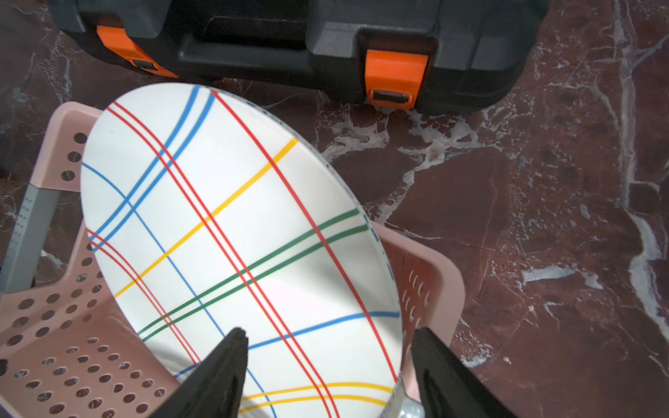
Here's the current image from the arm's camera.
<question>left/right + up/down from the gripper's centerline to the patterned plate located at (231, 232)
Use centimeters. Round it. Digits only. Positive means right and down.</question>
<answer>-6, -2</answer>
<question>left/right + up/down from the gripper's centerline to the pink perforated plastic basket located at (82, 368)
Use centimeters. Round it. Digits only. Count right and down as positive.</question>
<answer>-22, 12</answer>
<question>What's the depth to the patterned plate (centimeters)? Round it. Digits only.</question>
<answer>13</answer>
<question>How much farther forward along the gripper's axis is the pink perforated plastic basket than the fingertips (centimeters)? Round it. Digits only.</question>
<answer>6</answer>
